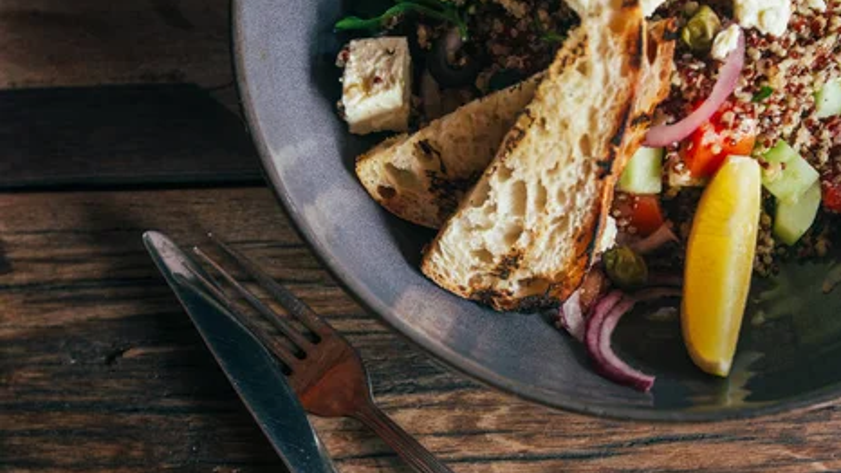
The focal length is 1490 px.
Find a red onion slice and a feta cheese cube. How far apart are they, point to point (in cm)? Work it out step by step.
Red onion slice: at (706, 107), depth ≈ 44.8 cm
Feta cheese cube: at (376, 85), depth ≈ 45.9 cm
Difference in the image plane ≈ 10.1 cm
Depth difference = 45.9 − 44.8 = 1.1 cm
Straight-line distance = √(difference in the image plane² + depth difference²) = √(10.1² + 1.1²) = 10.2 cm
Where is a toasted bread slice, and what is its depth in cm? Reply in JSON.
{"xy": [553, 170], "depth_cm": 44.3}
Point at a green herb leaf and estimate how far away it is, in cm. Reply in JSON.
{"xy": [390, 13], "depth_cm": 47.0}
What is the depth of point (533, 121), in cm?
43.7
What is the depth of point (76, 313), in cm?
52.8
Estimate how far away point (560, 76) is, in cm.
43.2
